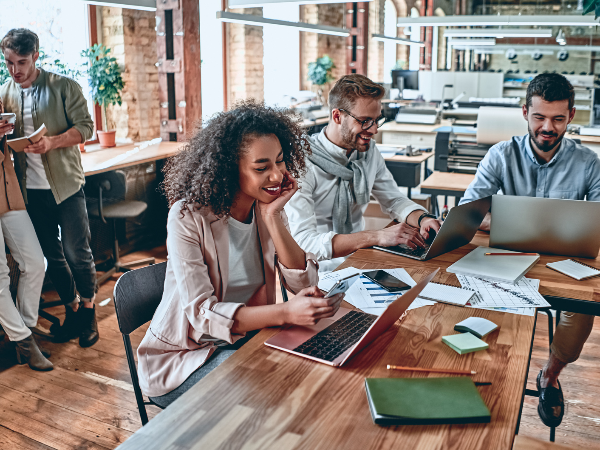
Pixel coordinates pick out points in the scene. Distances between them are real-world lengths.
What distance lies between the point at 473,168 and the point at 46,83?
9.39ft

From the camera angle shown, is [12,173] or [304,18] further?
[304,18]

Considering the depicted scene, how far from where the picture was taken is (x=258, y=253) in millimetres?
1842

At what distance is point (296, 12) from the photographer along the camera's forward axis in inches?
331

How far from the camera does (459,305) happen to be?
175cm

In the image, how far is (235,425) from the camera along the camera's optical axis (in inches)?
43.9

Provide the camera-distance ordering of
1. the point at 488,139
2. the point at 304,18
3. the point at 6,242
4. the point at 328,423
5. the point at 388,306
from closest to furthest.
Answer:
the point at 328,423
the point at 388,306
the point at 6,242
the point at 488,139
the point at 304,18

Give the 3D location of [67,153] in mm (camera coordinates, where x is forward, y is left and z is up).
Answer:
(3192, 1276, 392)

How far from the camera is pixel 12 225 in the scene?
114 inches

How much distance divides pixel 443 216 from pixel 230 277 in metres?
2.21

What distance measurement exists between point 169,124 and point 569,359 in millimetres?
3866

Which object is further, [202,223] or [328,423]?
[202,223]

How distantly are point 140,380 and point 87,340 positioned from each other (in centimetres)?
172

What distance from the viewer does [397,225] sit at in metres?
2.35

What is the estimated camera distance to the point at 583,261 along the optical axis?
7.00 feet

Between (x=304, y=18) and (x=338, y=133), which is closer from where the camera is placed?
(x=338, y=133)

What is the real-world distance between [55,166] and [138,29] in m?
2.44

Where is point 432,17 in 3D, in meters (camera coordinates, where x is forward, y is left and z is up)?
(6.17, -1.39, 2.17)

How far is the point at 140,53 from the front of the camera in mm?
5179

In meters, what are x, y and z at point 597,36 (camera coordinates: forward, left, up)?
(18.97, -9.49, 6.02)

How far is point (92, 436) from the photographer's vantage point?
94.0 inches

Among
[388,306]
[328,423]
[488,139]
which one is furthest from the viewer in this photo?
[488,139]

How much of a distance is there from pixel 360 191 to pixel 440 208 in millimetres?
3408
